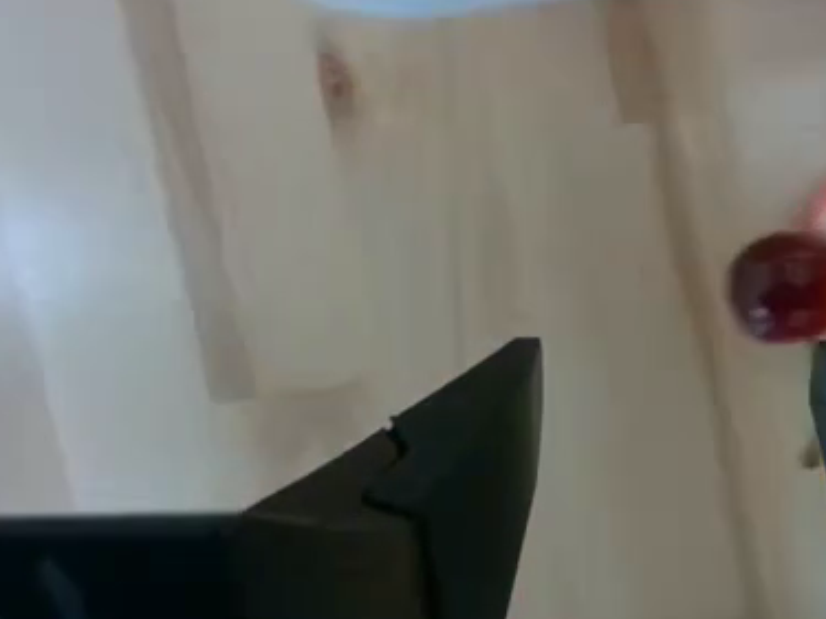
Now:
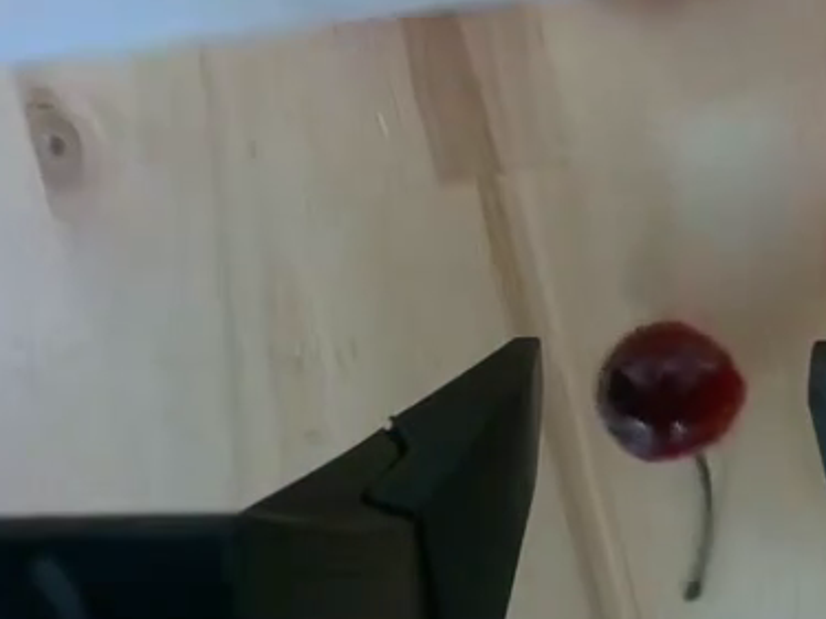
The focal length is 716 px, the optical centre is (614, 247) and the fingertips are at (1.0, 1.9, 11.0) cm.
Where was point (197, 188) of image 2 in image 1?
[437, 124]
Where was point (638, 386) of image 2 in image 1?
[759, 283]
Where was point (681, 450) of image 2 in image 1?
[798, 334]
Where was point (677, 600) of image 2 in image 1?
[795, 466]
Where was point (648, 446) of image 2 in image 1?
[768, 329]
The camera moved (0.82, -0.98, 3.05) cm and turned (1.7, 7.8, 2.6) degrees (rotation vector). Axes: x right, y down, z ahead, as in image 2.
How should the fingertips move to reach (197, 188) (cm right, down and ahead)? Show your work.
In image 1: (437, 124)
Lens distortion: small
Corrected for the turn = (437, 124) rotated by (-1.7, -7.8, -2.6) degrees = (325, 151)
Shift in x = 325 - 197 = 128 px
Pixels from centre = 325 - 614 = -289 px
Depth = (focal length × move right - pixels from centre × move ahead) / shift = (716 × 0.82 - (-289) × 3.05) / 128 = (587.12 - (-881.45)) / 128 = 1468.57 / 128 = 11.5 cm
Right of the camera = (x - centre x) × depth / focal length = (197 - 614) × 11.5 / 716 = -6.7 cm
Down from the camera = (y - centre y) × depth / focal length = (188 - 247) × 11.5 / 716 = -0.9 cm
From the fingertips = (right, down, depth) - fingertips = (-6.7, -0.9, 11.5) - (1.0, 1.9, 11.0) = (-7.7, -2.8, 0.5) cm
Between the fingers? no
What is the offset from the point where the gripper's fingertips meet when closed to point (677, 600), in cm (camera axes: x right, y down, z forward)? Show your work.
In image 1: (795, 466)
Lens distortion: small
Corrected for the turn = (795, 466) rotated by (-1.7, -7.8, -2.6) degrees = (705, 477)
Shift in y = 477 - 600 = -123 px
Pixels from centre = 477 - 247 = 230 px
Depth = (focal length × move down - pixels from centre × move ahead) / shift = (716 × (-0.98) - 230 × 3.05) / (-123) = (-701.68 - 701.5) / (-123) = -1403.18 / (-123) = 11.4 cm
Right of the camera = (x - centre x) × depth / focal length = (677 - 614) × 11.4 / 716 = 1.0 cm
Down from the camera = (y - centre y) × depth / focal length = (600 - 247) × 11.4 / 716 = 5.6 cm
From the fingertips = (right, down, depth) - fingertips = (1.0, 5.6, 11.4) - (1.0, 1.9, 11.0) = (0.0, 3.7, 0.4) cm
Between the fingers? no
